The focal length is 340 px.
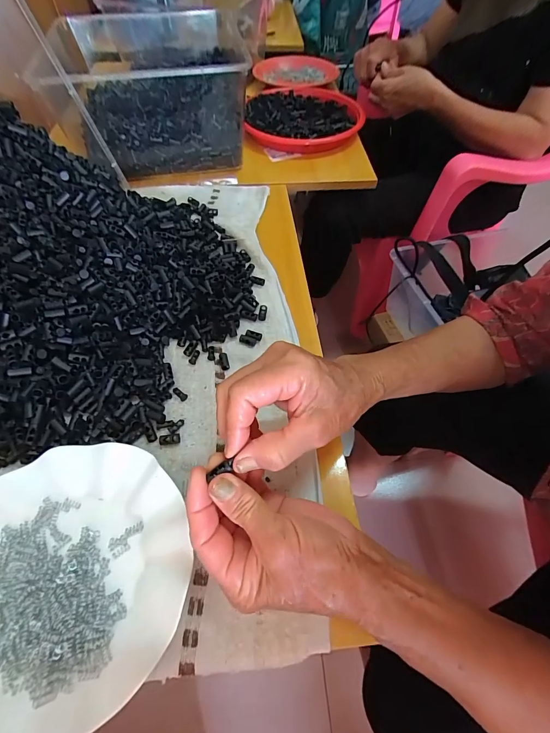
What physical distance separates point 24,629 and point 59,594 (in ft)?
0.09

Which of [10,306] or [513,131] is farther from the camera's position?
[513,131]

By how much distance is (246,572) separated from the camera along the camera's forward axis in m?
0.21

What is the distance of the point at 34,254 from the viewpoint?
0.34 m

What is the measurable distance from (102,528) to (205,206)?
0.44 meters

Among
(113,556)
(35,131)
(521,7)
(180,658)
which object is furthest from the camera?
(521,7)

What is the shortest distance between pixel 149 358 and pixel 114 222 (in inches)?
6.93

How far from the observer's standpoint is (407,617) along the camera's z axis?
0.681ft

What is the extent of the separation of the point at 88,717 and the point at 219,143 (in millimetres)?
653

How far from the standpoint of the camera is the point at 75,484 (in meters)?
0.29

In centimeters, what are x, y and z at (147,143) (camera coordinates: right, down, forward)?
(-19.6, -34.3, 51.4)

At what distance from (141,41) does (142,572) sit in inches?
38.99

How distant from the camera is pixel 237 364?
14.32 inches

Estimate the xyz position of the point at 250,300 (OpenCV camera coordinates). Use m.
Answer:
(-0.030, -0.079, 0.401)

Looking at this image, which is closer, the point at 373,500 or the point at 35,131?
the point at 35,131

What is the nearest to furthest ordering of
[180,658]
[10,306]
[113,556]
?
[180,658]
[113,556]
[10,306]

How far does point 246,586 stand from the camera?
0.678ft

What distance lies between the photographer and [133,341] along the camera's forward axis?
1.191 ft

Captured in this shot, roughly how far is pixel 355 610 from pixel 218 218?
19.20 inches

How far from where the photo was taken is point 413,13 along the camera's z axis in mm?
1639

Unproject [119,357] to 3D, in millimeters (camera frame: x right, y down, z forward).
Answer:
(-163, -9, 351)

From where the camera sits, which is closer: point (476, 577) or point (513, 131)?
point (513, 131)

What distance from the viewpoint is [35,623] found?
9.20 inches
